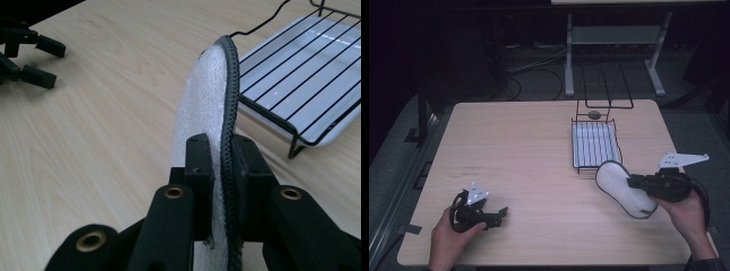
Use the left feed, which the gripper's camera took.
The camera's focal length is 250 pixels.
What's the distance from my viewpoint to the rack located at (343, 57)? No need to be exact.
Answer:
Roughly 27 cm from the viewpoint.
What's the distance from my viewpoint to the spot at pixel (348, 179)? No need to be exact.
Answer:
Roughly 20 cm from the viewpoint.
What's the distance from my viewpoint to the spot at pixel (102, 53)? No need to be exact.
Answer:
Roughly 40 cm from the viewpoint.
What's the distance from my viewpoint to the spot at pixel (132, 127)? No need to be exact.
Answer:
Roughly 29 cm from the viewpoint.
What's the distance from my viewpoint to the spot at pixel (167, 85)? No need to be exact.
Answer:
Roughly 32 cm from the viewpoint.
What's the distance from my viewpoint to the spot at pixel (316, 35)? No need to be exact.
Answer:
Roughly 30 cm from the viewpoint.
